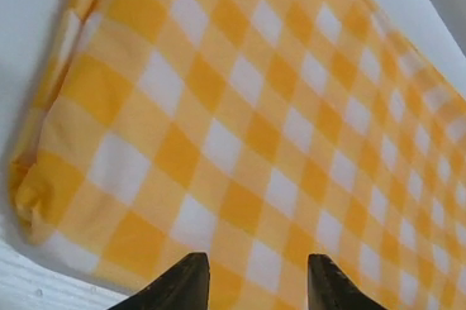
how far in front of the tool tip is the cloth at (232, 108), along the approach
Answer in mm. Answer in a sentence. Looking down the gripper's axis, the fingertips are behind the cloth at (232, 108) by 145 mm.
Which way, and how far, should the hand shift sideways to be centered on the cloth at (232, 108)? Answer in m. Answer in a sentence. With respect to the gripper tips, the lateral displacement of the cloth at (232, 108) is 0.024 m to the left.
